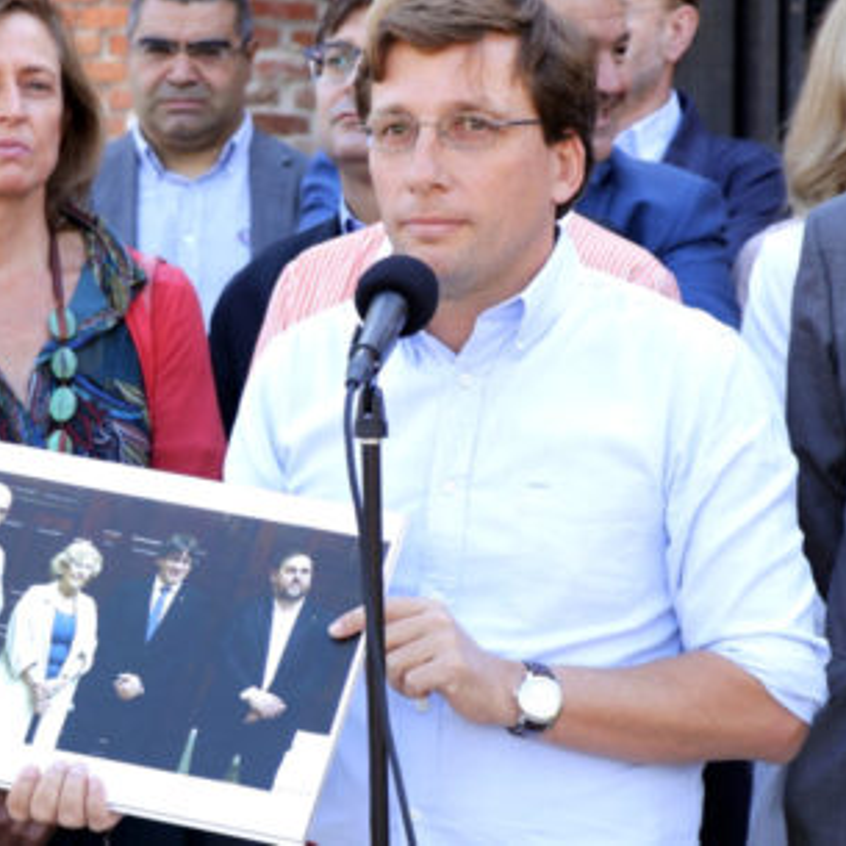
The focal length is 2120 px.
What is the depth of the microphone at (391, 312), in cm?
266.4
